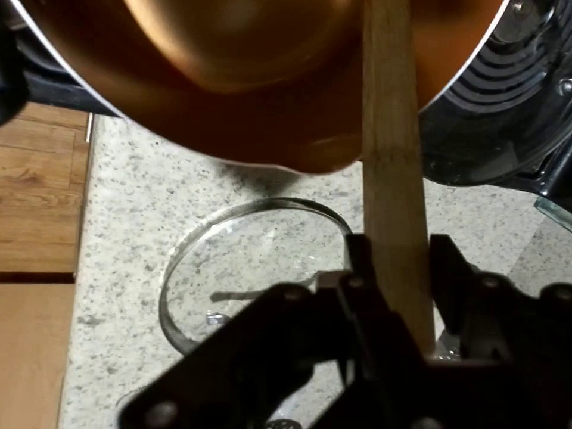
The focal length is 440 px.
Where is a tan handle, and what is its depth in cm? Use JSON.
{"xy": [394, 192], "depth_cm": 17.2}
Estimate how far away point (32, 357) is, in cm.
101.2
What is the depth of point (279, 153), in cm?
22.8
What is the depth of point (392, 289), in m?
0.155
